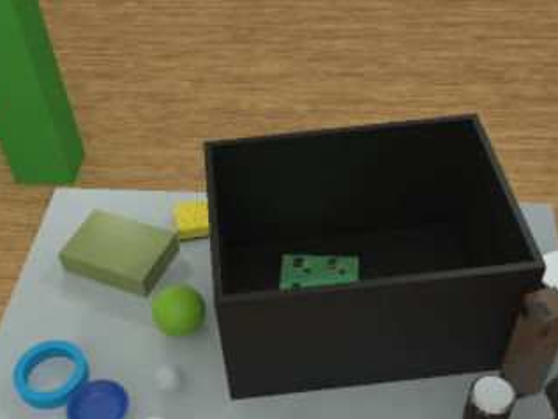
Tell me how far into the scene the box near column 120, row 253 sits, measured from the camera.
118.1 centimetres
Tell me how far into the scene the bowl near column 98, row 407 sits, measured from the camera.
102.4 centimetres
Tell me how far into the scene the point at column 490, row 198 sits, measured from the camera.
104.9 centimetres
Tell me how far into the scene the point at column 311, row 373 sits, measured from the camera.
100.3 centimetres
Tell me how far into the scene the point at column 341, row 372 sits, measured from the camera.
100.8 centimetres
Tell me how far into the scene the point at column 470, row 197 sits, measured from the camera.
113.6 centimetres
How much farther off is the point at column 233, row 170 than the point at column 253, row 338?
18.7 centimetres
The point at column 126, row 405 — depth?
100.9 centimetres
